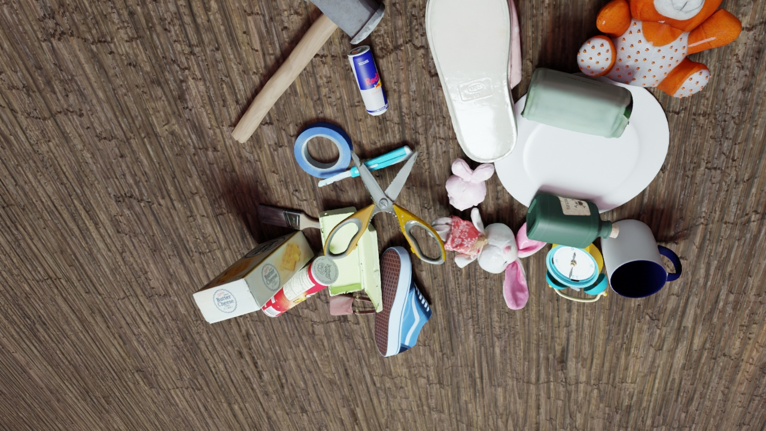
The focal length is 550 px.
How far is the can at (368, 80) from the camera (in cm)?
77.5
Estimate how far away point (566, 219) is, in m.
0.803
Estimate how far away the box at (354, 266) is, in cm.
96.6
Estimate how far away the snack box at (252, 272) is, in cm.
92.3
